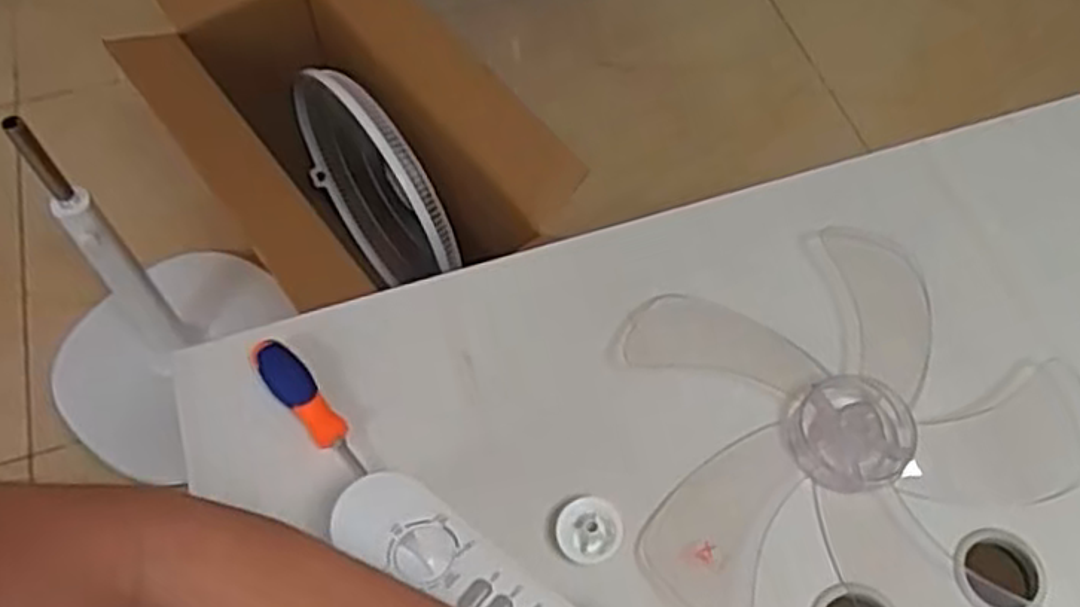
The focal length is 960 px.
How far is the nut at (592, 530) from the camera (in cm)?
71.5
